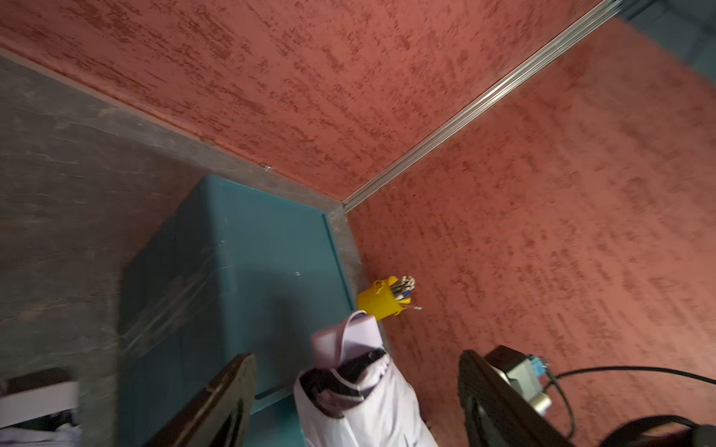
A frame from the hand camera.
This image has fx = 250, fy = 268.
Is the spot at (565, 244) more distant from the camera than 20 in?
Yes
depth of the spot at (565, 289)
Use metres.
About 0.625 m.
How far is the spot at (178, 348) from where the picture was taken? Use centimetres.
Roughly 22.4 cm from the viewpoint.
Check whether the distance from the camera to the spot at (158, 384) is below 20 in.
Yes
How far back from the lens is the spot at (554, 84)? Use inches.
Close to 28.3 in.
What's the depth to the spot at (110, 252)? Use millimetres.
344 mm or so.
